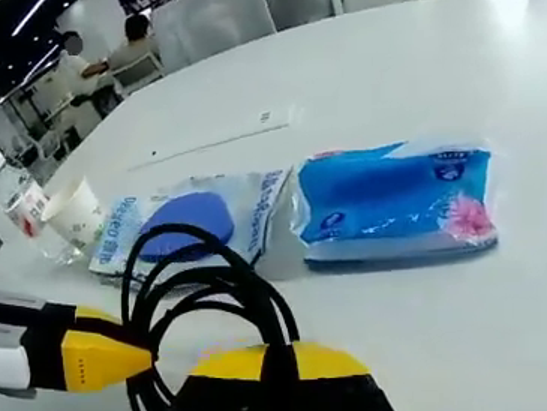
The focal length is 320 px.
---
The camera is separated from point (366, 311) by 186 millimetres.
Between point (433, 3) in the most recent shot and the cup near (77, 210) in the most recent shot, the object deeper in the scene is point (433, 3) in the most recent shot.
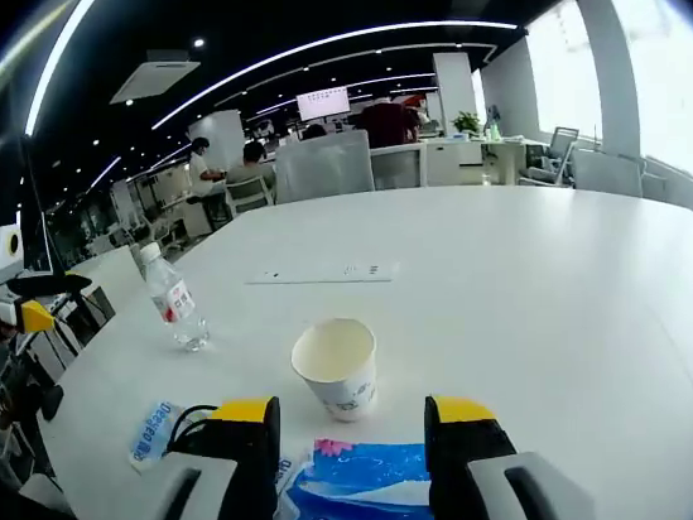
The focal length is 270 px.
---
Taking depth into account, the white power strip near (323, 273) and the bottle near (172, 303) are 284 millimetres apart.
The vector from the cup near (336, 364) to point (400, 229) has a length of 470 millimetres.
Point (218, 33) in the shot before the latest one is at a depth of 1034 millimetres.
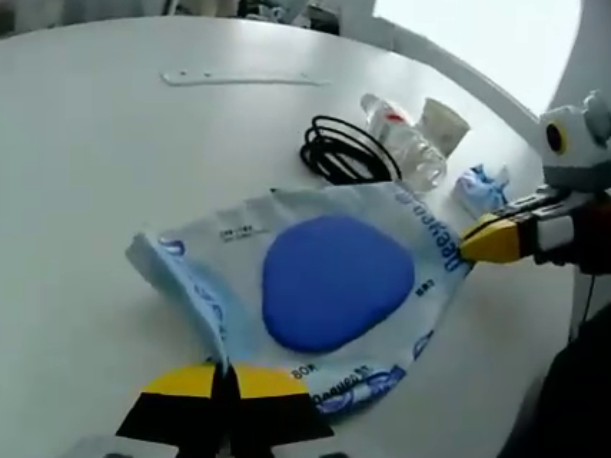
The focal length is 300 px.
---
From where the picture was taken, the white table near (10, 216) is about 152 millimetres away.
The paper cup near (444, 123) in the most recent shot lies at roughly 342 millimetres from the camera.
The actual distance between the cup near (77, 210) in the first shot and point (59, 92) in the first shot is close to 5125 millimetres.
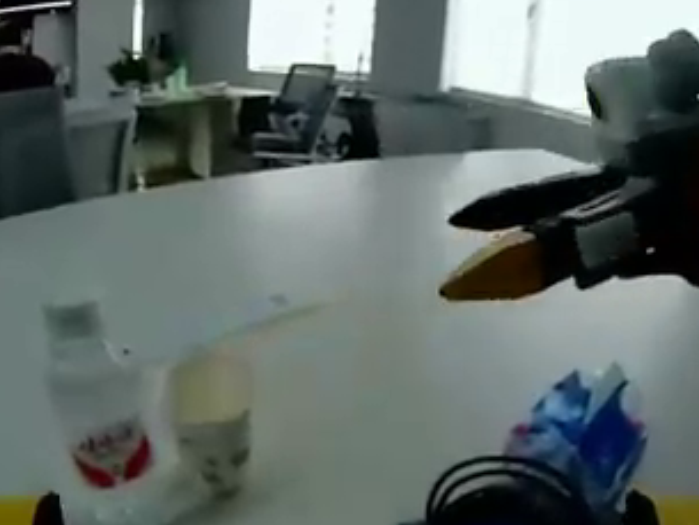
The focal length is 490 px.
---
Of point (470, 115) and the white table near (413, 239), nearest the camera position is the white table near (413, 239).
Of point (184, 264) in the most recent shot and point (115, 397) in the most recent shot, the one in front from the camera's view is point (115, 397) in the most recent shot.
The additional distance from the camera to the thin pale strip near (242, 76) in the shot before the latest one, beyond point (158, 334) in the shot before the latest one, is 241 millimetres.
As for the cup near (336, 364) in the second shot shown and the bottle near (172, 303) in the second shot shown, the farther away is the bottle.
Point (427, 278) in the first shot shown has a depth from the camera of 184 millimetres.
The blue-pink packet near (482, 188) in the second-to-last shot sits 338 millimetres from the camera.
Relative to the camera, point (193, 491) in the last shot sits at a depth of 317 millimetres.
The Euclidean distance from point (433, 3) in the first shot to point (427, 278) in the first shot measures 858 millimetres.
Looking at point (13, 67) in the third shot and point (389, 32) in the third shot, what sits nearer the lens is point (13, 67) in the third shot.
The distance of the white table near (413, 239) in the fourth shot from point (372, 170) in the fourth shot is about 389 millimetres.
